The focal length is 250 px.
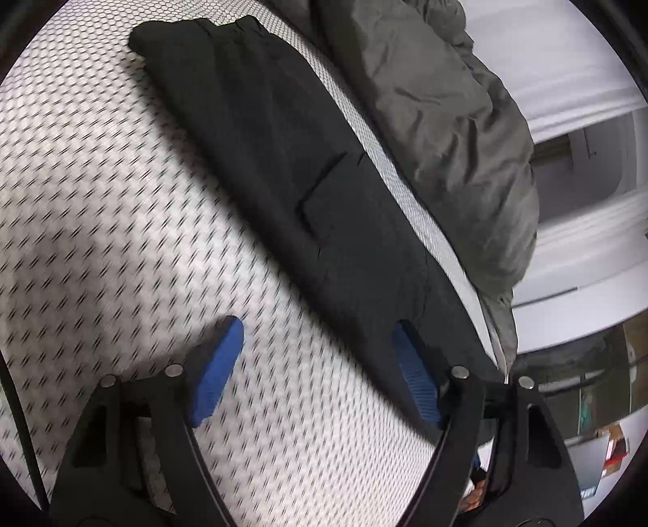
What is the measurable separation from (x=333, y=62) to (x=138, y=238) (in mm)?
335

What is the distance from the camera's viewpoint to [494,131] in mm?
329

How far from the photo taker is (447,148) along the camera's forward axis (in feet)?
1.09

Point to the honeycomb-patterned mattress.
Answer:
(101, 243)

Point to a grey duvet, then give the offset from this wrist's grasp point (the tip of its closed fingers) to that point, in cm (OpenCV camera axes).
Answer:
(445, 121), offset (20.8, -25.4, 19.0)

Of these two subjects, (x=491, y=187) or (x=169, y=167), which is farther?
(x=491, y=187)

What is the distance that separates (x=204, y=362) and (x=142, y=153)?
0.10 m

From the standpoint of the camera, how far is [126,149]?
8.9cm

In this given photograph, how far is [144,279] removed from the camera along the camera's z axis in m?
0.09

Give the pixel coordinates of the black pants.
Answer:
(283, 170)

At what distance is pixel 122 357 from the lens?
72 millimetres

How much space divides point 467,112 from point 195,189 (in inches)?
17.64

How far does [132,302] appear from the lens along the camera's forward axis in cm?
8.2

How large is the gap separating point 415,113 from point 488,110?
202mm

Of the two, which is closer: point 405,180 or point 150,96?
point 150,96

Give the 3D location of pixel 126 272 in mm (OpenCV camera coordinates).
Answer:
(-82, 6, 83)

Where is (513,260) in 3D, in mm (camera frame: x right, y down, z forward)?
(440, 7, 431)

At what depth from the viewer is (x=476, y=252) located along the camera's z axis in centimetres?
42.8

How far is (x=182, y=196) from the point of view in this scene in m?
0.11

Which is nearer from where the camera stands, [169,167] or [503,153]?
[169,167]
